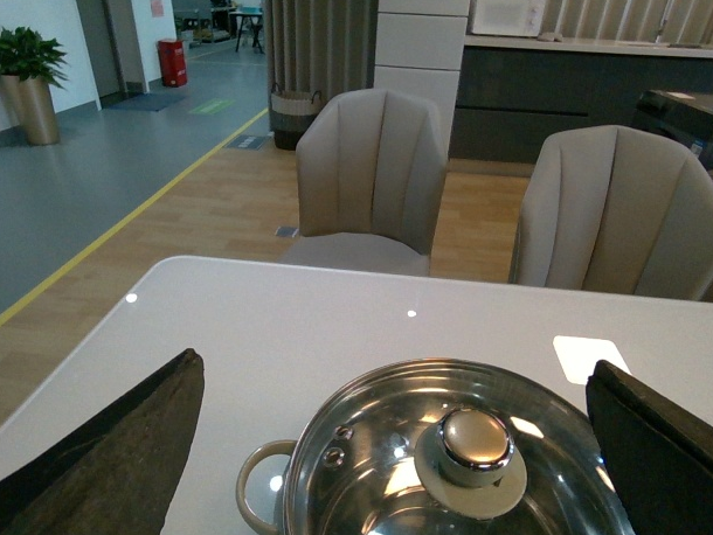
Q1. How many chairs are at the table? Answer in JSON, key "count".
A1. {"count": 2}

Q2. Say the depth of the lid knob @ (475, 442). Use cm.
A2. 27.5 centimeters

Q3. In this picture, how far from the camera is point (618, 127)? Use cm.
A3. 115.1 centimeters

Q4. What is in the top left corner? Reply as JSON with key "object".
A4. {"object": "potted plant"}

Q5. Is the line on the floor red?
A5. No, the line on the floor is yellow.

